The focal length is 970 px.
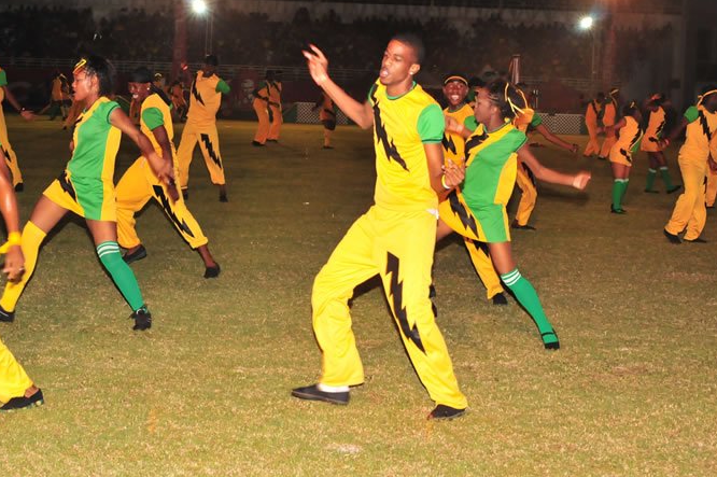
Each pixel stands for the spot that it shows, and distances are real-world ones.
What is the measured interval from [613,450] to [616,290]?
4354 mm

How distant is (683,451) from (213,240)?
7.05 m

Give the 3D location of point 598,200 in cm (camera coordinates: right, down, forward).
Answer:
(389, -61, 1593)

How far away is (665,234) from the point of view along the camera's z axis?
40.3 ft

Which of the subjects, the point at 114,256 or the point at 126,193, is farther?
the point at 126,193

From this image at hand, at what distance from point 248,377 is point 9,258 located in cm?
178

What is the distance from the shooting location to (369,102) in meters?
5.28

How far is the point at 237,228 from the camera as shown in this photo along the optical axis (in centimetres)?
1193

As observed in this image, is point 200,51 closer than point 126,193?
No

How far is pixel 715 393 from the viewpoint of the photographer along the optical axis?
5.98m

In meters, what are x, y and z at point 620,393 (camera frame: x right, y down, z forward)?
(1.58, 0.93, 5.91)

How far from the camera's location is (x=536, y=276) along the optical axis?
9667 mm

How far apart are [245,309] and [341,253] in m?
2.67

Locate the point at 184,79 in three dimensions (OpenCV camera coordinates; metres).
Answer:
(-6.38, -5.85, 35.61)

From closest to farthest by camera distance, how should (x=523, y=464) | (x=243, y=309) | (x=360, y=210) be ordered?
(x=523, y=464)
(x=243, y=309)
(x=360, y=210)

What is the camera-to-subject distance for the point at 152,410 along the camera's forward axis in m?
5.28

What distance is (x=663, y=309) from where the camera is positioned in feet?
27.3

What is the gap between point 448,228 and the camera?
7.74 metres

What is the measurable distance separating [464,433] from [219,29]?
42134mm

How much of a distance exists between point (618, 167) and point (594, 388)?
8908 mm

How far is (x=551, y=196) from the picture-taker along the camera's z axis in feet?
53.4

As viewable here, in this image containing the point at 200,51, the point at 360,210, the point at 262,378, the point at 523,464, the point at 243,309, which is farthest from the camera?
the point at 200,51
